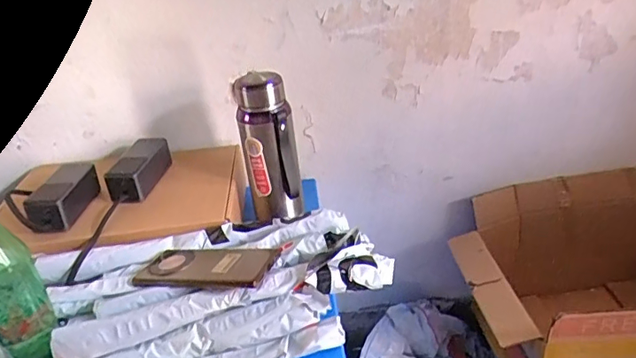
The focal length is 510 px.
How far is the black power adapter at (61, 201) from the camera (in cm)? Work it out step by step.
Edge pixels: (33, 224), (94, 166)
Real size across the view ~ 12.3 cm
Apparent size = sqrt((94 - 33)**2 + (224 - 166)**2) = 84 px
Depth = focal length * real size / apparent size = 510 * 12.3 / 84 = 74.7 cm
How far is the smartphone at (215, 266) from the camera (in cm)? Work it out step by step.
Edge pixels: (137, 271), (270, 269)
Real size across the view ~ 15.8 cm
Apparent size = sqrt((270 - 137)**2 + (271 - 269)**2) = 133 px
Depth = focal length * real size / apparent size = 510 * 15.8 / 133 = 60.6 cm
